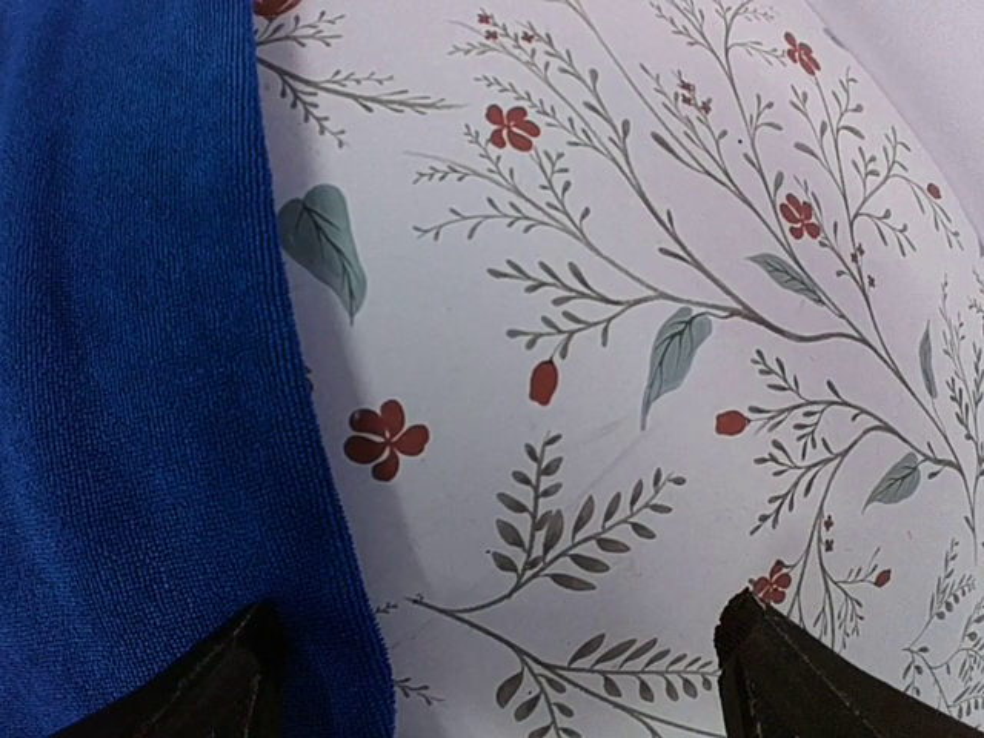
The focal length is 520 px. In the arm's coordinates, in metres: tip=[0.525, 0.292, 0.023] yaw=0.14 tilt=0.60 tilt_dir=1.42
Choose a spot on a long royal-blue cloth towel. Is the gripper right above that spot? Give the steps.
Long royal-blue cloth towel: pixel (169, 500)
Going straight down, the gripper lands at: (489, 611)
Offset right in the image ≈ -0.065 m
Offset up in the image ≈ 0.026 m
Image right, in the arm's axes = (cos(yaw), sin(yaw)) = (cos(0.14), sin(0.14)) = (0.990, 0.140)
Image up, in the arm's axes = (-sin(yaw), cos(yaw)) = (-0.140, 0.990)
Move = offset right × image right + offset up × image up = -0.065 × (0.990, 0.140) + 0.026 × (-0.140, 0.990) = (-0.068, 0.017) m
New position = tip + move = (0.525, 0.292) + (-0.068, 0.017) = (0.457, 0.309) m
Length of the move = √((-0.068)² + 0.017²) = 0.070 m
Lined up (within 0.02 m)? 0.070 ≥ 0.02, so no
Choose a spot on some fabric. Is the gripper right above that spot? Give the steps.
Fabric: pixel (575, 299)
Going straight down, the gripper lands at: (489, 611)
Offset right in the image ≈ 0.022 m
Offset up in the image ≈ 0.070 m
Image right, in the arm's axes = (cos(yaw), sin(yaw)) = (cos(0.14), sin(0.14)) = (0.990, 0.140)
Image up, in the arm's axes = (-sin(yaw), cos(yaw)) = (-0.140, 0.990)
Move = offset right × image right + offset up × image up = 0.022 × (0.990, 0.140) + 0.070 × (-0.140, 0.990) = (0.012, 0.072) m
New position = tip + move = (0.525, 0.292) + (0.012, 0.072) = (0.537, 0.364) m
Length of the move = √(0.012² + 0.072²) = 0.073 m
Lined up (within 0.02 m)? 0.073 ≥ 0.02, so no
